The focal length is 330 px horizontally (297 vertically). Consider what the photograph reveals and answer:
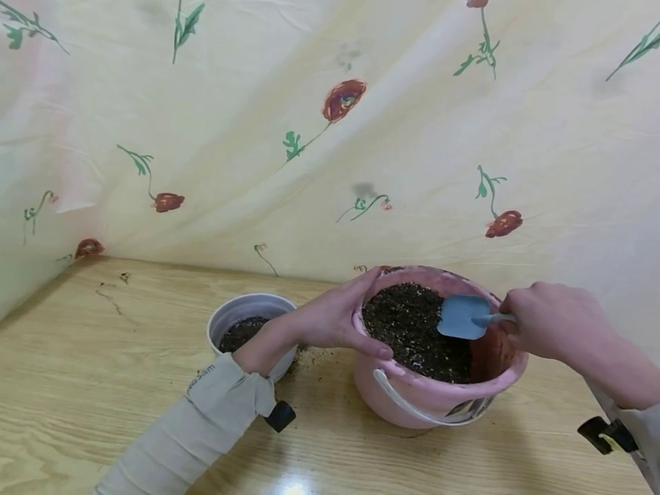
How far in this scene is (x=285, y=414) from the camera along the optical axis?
1.193 ft

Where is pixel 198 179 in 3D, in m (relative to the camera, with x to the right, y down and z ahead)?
(-0.234, -0.135, 0.584)

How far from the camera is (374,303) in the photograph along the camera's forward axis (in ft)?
1.545

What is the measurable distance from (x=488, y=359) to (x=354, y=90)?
45.3 cm

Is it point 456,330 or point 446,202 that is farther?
point 446,202

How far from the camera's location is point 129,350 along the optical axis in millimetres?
537

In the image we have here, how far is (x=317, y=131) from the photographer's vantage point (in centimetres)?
49.9

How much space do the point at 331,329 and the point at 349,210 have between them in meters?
0.293

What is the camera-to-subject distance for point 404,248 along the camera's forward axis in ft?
2.101

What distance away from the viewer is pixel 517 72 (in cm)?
42.5

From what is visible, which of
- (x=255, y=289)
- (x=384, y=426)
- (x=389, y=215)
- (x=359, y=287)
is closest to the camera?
(x=359, y=287)

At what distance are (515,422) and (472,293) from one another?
225 millimetres

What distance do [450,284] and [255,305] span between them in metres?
0.303

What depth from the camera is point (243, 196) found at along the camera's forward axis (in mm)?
594

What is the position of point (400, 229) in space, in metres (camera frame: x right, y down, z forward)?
(0.133, -0.037, 0.611)

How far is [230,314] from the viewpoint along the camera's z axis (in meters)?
0.505

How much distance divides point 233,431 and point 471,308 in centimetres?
34.8

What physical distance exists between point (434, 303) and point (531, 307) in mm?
186

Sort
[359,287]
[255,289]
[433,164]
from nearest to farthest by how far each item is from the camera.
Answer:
[359,287] → [433,164] → [255,289]

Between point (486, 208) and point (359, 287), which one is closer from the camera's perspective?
point (359, 287)

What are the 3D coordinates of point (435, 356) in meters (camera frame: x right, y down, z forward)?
(0.154, 0.178, 0.475)

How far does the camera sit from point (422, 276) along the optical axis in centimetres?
49.3

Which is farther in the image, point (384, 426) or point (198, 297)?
point (198, 297)
